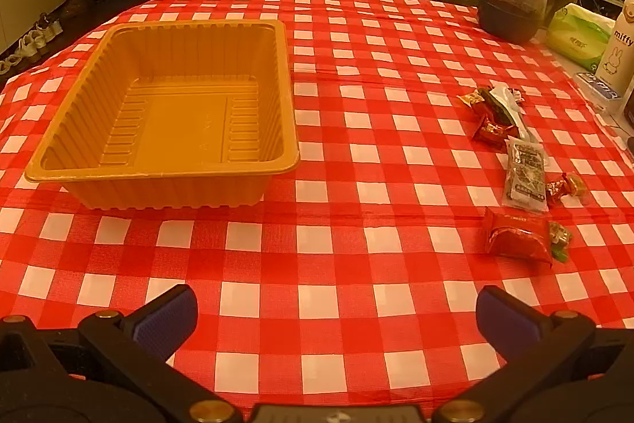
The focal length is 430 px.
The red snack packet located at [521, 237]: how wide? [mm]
around 37 mm
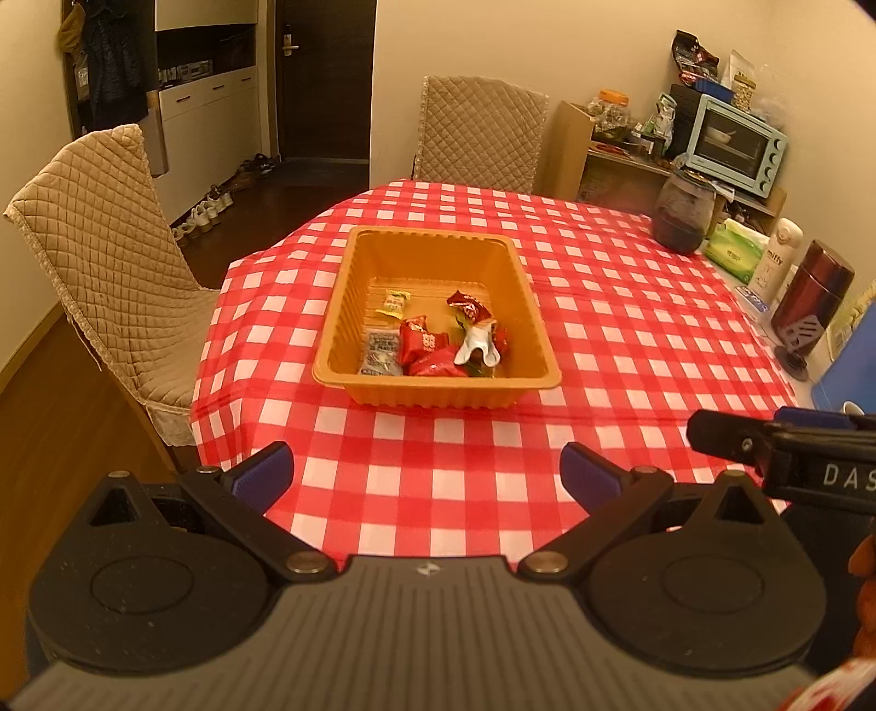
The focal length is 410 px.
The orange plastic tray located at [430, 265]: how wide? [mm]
around 215 mm
